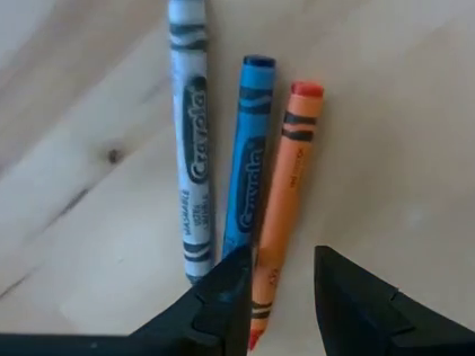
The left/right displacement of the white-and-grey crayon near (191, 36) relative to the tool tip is 25 millimetres left.
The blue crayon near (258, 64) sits 57 millimetres from the gripper's fingertips.
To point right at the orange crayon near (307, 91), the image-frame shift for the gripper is up.
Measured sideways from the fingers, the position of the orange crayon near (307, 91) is 3 millimetres right.
